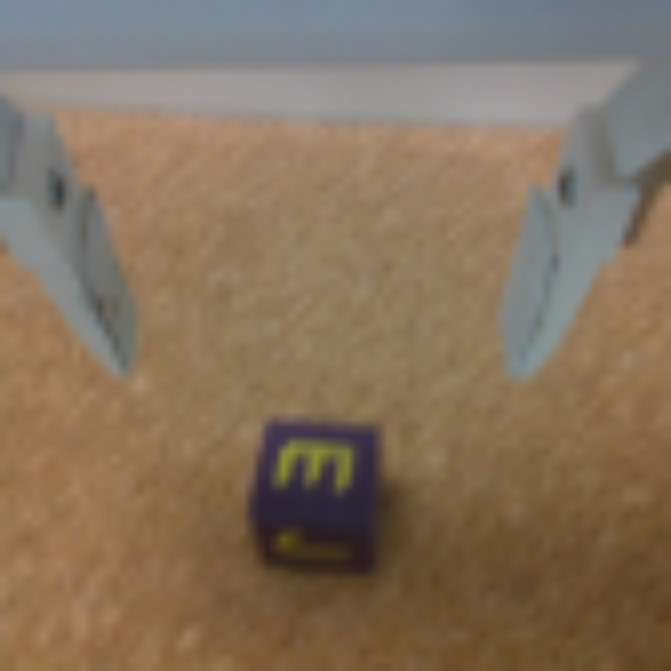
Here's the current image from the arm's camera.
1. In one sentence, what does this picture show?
The picture shows an open grey gripper over a tan surface with a purple cube on it.
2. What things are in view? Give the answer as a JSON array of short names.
["purple cube with yellow markings", "left gripper jaw", "right gripper jaw", "tan textured surface"]
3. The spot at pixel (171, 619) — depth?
10.4 inches
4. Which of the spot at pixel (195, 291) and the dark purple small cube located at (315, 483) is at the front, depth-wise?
the dark purple small cube located at (315, 483)
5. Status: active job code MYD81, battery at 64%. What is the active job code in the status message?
The active job code is MYD81.
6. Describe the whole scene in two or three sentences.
A small dark purple cube with yellow markings sits on a tan, textured surface. Two pale grey gripper jaws reach in from the left and right sides, open and not touching the cube. A whitish band and a blue-grey area run across the top of the view.
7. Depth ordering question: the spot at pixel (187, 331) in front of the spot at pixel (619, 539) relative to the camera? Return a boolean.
false
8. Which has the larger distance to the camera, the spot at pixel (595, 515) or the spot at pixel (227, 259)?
the spot at pixel (227, 259)
